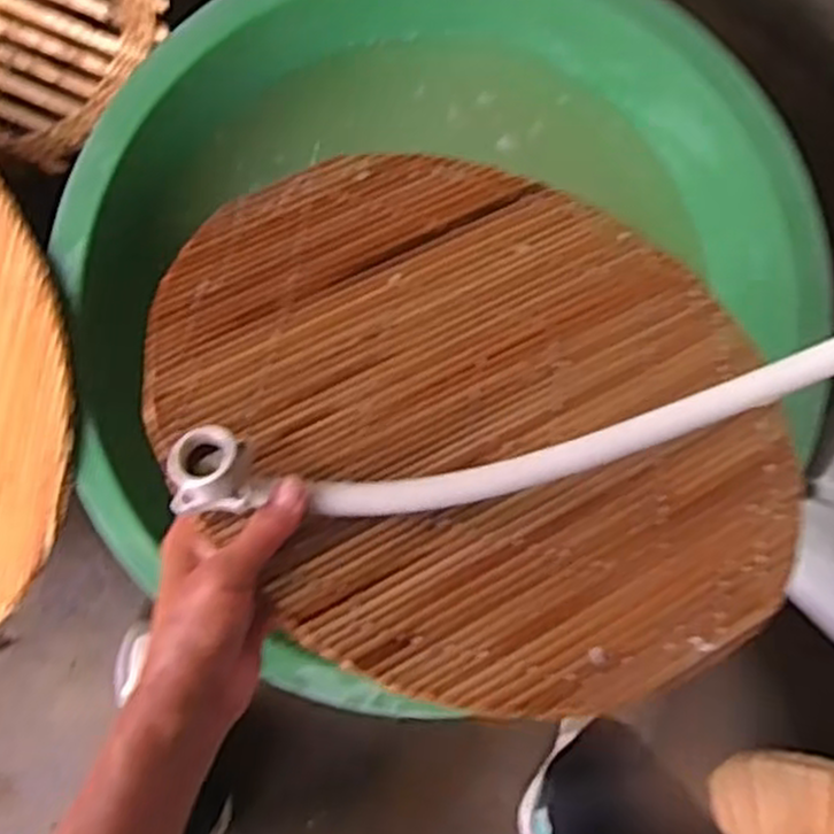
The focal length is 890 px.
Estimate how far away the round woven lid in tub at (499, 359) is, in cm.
54.6
